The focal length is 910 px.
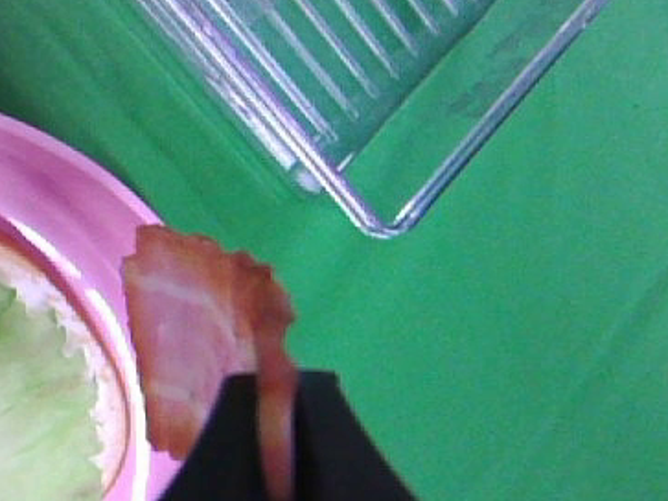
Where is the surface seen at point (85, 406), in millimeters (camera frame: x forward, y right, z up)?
(236, -65, -41)

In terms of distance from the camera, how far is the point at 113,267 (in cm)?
24.6

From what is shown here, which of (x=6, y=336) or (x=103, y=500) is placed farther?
(x=103, y=500)

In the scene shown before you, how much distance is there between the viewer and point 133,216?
0.234 metres

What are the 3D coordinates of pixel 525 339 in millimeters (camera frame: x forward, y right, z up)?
(347, 71, -33)

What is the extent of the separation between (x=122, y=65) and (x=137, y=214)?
0.174 ft

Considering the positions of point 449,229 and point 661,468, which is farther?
point 661,468

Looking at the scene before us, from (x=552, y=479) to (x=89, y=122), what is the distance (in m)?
0.223

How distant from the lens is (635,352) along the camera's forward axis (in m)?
0.376

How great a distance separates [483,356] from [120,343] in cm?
14.4

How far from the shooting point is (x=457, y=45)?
0.319m

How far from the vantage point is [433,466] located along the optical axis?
13.00 inches

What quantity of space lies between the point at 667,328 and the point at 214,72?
8.69 inches

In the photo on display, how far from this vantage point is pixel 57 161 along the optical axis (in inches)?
8.76

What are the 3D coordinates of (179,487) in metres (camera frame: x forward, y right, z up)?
(0.088, -0.015, -0.023)

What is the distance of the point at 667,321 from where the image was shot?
38.4 cm

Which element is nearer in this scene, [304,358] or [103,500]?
[103,500]

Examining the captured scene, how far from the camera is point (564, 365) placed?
358 millimetres

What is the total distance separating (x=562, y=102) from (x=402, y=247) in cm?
8.8

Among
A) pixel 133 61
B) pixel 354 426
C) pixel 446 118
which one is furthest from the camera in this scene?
pixel 446 118

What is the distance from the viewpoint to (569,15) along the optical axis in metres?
0.283

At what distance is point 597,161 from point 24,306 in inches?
8.95

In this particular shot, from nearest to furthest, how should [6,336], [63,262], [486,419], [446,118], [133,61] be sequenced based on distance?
[6,336] → [63,262] → [133,61] → [446,118] → [486,419]
